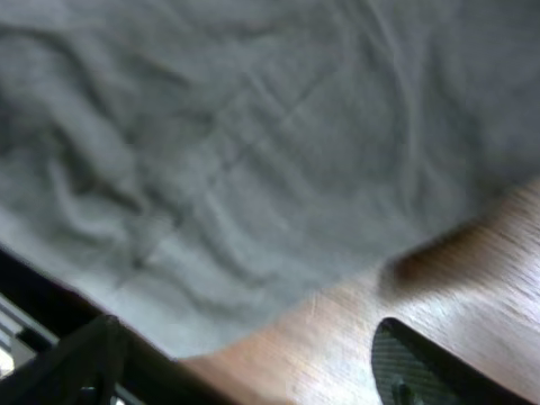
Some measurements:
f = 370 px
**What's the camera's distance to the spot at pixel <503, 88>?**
0.069 m

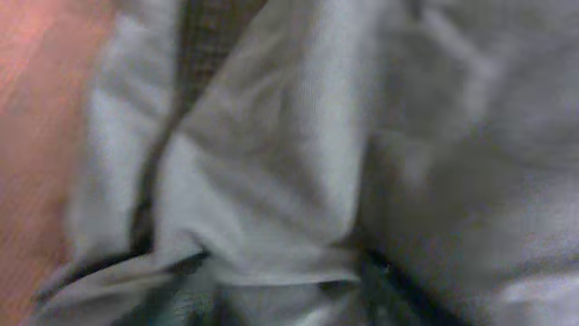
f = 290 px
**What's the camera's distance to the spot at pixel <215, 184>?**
0.108 m

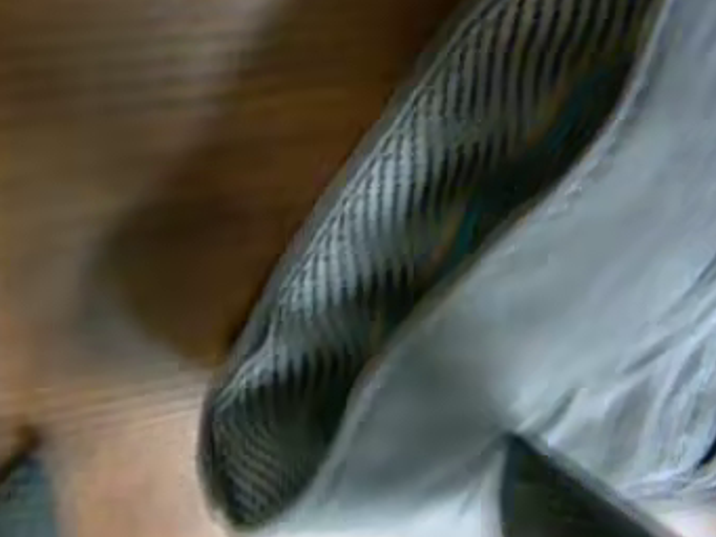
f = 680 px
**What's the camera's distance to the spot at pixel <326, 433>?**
0.100 m

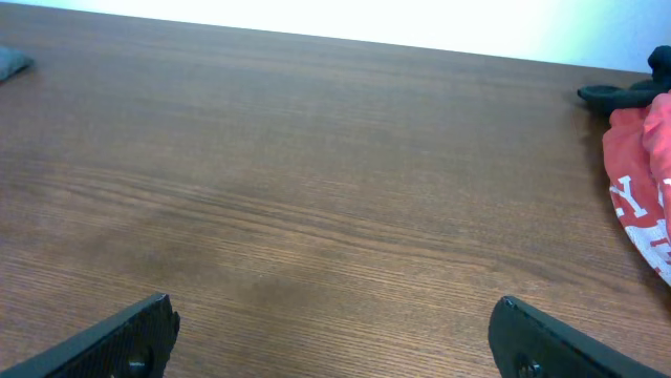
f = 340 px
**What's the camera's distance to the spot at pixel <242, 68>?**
0.484 m

